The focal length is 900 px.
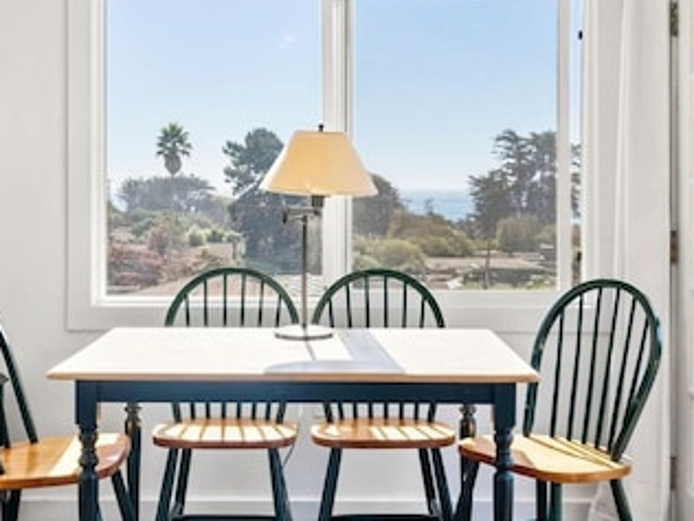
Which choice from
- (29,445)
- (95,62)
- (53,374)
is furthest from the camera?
(95,62)

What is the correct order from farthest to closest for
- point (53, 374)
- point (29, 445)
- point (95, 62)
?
point (95, 62), point (29, 445), point (53, 374)

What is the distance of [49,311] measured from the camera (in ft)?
10.8

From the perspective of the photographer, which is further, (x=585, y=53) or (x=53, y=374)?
(x=585, y=53)

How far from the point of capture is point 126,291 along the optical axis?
11.2 feet

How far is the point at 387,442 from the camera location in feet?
9.09

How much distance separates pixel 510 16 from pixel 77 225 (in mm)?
1783

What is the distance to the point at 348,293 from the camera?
318 centimetres

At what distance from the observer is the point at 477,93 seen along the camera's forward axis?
338 cm

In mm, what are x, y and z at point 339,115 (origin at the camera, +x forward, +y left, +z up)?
(3349, 30, 543)

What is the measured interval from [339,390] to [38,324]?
144 centimetres

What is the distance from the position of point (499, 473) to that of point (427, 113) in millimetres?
1478

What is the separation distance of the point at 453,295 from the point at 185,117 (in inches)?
47.4

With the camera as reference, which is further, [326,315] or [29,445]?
[326,315]

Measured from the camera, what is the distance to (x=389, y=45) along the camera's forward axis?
3.36 metres

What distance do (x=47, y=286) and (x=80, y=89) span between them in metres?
0.73

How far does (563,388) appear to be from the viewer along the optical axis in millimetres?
3370

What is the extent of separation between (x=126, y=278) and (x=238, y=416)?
0.74 metres

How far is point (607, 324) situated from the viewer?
332 centimetres

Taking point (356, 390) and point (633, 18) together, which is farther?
point (633, 18)

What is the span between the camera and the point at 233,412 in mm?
3248

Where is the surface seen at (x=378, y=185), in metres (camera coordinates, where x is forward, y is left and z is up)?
(3.40, -0.12, 0.28)

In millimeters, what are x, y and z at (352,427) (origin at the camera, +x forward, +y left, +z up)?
(2918, -15, -523)
